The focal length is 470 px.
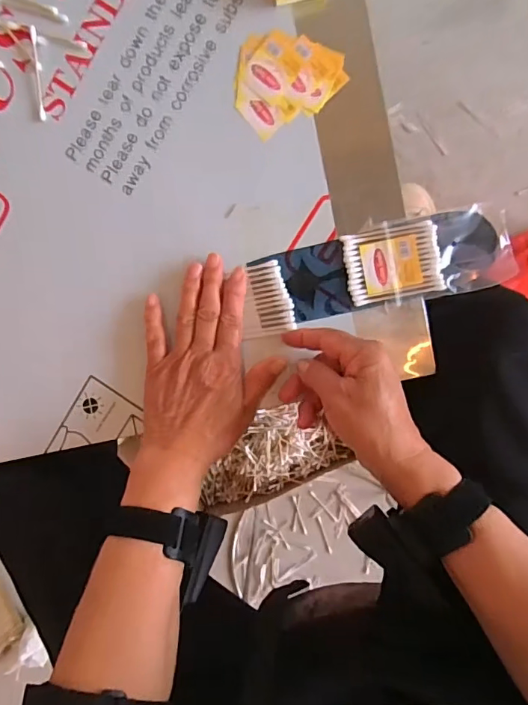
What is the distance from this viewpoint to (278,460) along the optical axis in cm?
77.2

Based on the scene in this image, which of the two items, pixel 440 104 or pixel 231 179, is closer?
pixel 231 179

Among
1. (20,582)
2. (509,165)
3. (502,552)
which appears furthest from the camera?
(509,165)

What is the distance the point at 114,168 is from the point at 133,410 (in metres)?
0.205

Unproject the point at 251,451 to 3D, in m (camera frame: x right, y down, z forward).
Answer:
(-0.021, 0.168, 0.777)

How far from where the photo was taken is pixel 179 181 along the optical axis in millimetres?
407

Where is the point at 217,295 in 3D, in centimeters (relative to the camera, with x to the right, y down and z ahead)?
(-3.9, -4.4, 38.9)

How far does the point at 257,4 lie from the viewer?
0.409m

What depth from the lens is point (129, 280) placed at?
402 millimetres

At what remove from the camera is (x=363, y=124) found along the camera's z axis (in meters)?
0.402

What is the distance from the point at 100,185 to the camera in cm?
40.8

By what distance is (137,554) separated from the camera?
0.981ft

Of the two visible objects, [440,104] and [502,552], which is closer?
[502,552]

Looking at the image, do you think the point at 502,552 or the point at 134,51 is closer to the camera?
the point at 502,552

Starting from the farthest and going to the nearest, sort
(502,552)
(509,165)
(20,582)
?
(509,165) → (20,582) → (502,552)

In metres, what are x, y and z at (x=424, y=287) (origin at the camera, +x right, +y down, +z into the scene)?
(0.126, -0.049, 0.393)

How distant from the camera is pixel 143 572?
0.294 metres

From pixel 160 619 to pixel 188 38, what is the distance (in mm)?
443

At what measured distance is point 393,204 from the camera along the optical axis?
398mm

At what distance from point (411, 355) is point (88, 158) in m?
0.317

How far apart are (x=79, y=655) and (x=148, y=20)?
474 mm

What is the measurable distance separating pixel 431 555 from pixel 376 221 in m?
0.255

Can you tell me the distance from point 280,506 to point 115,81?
67.3cm
